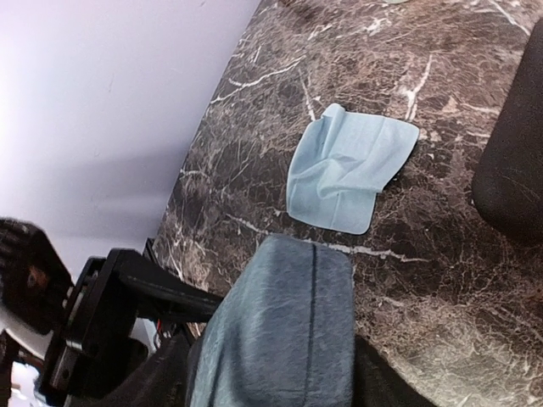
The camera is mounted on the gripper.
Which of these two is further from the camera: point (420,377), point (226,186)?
Point (226,186).

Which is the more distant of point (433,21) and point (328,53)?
Point (328,53).

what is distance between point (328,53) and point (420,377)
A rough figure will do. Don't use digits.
Thirty-five centimetres.

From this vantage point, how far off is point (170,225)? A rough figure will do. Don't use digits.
Fifty-seven centimetres.

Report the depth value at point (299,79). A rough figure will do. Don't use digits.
Thirty-six centimetres.

